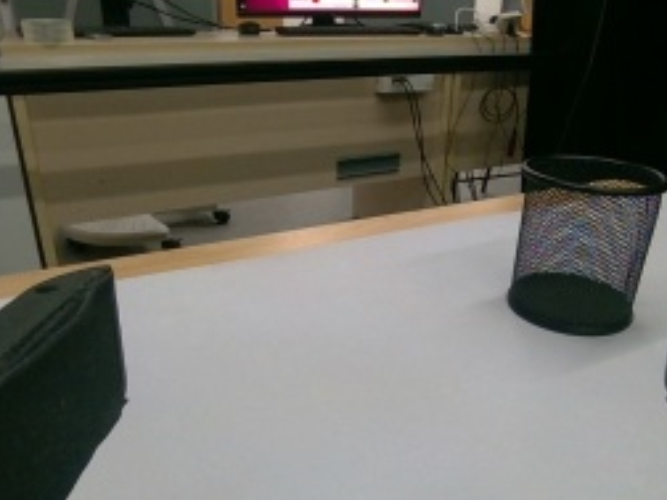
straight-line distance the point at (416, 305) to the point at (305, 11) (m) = 1.59
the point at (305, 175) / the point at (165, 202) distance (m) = 0.40
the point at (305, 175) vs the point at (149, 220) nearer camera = point at (305, 175)
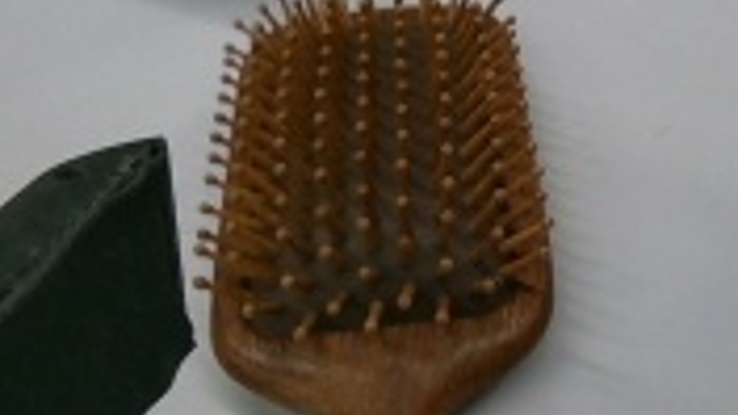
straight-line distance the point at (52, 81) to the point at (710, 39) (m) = 0.21
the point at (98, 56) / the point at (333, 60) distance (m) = 0.10
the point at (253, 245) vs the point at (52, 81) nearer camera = point at (253, 245)
